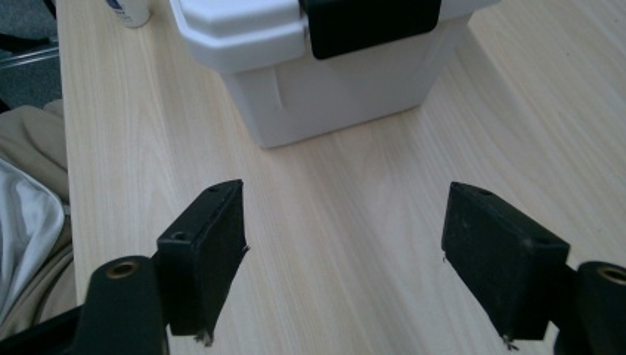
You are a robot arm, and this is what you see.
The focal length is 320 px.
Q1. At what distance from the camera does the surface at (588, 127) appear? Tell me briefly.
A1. I'd estimate 28.0 centimeters.

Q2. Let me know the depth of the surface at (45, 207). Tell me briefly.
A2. I'd estimate 34.1 centimeters.

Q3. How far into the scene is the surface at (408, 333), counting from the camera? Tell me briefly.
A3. About 22.7 centimeters from the camera.

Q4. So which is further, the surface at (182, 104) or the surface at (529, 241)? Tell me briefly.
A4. I think the surface at (182, 104).

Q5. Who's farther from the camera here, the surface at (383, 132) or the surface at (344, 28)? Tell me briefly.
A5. I'd go with the surface at (383, 132).

